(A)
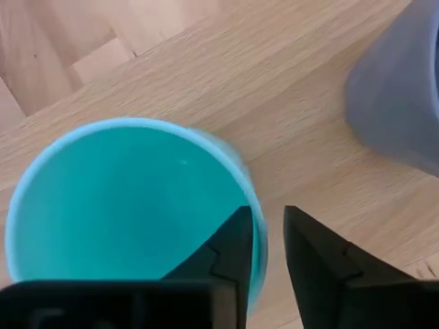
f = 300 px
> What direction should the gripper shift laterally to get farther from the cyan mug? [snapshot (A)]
right
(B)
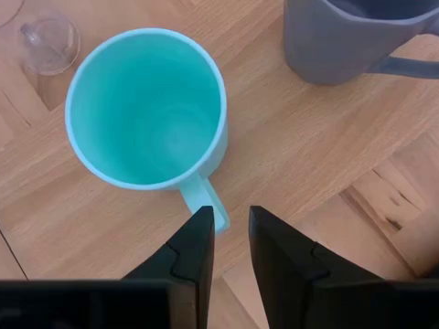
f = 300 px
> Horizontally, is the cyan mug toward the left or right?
left
